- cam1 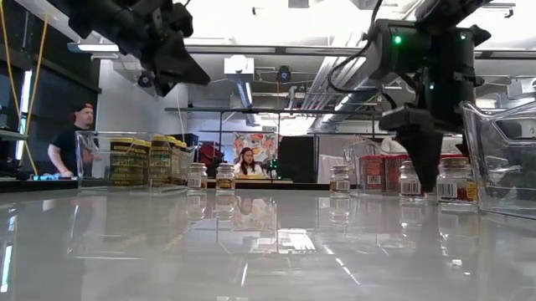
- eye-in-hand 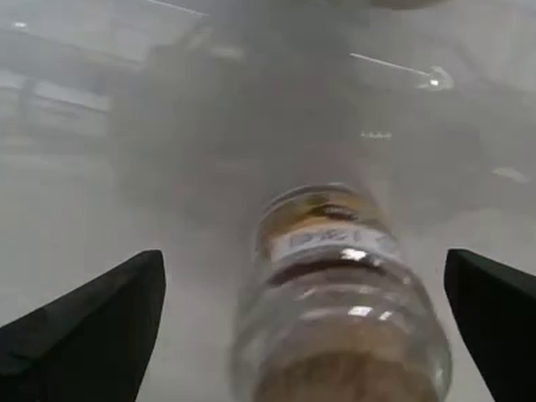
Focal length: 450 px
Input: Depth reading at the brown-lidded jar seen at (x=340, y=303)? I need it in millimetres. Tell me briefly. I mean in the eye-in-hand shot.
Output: Somewhere near 74 millimeters.
